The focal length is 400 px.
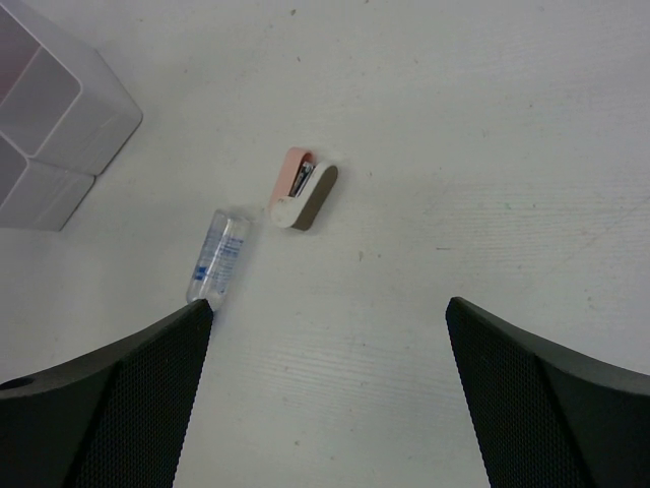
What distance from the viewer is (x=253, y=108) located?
1.208ft

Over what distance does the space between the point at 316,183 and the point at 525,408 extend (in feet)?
0.788

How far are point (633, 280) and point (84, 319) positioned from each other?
504 millimetres

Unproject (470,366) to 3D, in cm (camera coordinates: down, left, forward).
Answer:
(3.6, -4.3, 12.3)

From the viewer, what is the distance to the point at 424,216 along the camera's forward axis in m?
0.296

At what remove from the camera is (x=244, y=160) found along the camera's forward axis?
367mm

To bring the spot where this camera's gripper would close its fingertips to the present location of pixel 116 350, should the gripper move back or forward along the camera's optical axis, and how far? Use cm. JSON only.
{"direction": "back", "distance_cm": 5.5}

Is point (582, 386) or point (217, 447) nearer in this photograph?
point (582, 386)

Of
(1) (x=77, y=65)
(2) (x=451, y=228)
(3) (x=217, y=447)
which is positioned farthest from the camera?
(1) (x=77, y=65)

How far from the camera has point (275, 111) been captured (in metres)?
0.358

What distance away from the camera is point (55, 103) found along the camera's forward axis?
39.6 cm

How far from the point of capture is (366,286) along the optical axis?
310 millimetres

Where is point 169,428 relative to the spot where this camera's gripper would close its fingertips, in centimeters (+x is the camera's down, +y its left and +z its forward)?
(3.1, 4.4, -4.1)

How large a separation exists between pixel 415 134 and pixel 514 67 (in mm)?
80

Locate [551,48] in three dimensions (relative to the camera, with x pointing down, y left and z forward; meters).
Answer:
(-0.138, -0.150, 0.270)

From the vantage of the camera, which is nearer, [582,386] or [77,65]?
[582,386]

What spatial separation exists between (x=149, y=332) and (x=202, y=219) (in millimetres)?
291

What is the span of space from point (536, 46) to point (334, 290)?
0.228 meters

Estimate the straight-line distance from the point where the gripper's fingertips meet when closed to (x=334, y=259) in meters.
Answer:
0.174

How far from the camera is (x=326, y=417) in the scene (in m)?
0.315

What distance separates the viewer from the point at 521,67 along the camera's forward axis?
0.908 ft

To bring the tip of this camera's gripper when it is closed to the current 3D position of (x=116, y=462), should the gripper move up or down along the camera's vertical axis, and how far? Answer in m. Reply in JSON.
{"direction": "down", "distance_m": 0.026}

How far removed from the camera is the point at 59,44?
1.275 feet

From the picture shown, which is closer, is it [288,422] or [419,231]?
[419,231]

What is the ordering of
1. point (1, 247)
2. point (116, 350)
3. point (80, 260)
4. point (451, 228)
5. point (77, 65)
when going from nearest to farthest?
point (116, 350) → point (451, 228) → point (77, 65) → point (80, 260) → point (1, 247)

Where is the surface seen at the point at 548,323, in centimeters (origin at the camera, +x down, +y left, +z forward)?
(4.8, -14.0, 25.8)

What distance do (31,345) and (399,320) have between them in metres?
0.452
